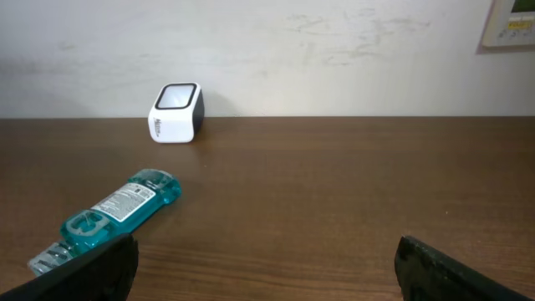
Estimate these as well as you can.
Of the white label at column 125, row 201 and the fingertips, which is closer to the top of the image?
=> The white label at column 125, row 201
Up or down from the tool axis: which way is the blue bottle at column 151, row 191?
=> down
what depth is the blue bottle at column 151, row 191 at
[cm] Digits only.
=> 36
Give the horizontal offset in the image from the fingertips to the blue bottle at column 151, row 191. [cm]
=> left by 15
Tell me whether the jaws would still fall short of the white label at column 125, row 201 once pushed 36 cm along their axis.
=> Nope
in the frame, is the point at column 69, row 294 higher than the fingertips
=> Nope
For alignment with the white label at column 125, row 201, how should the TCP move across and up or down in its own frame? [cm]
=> left by 17 / down by 13
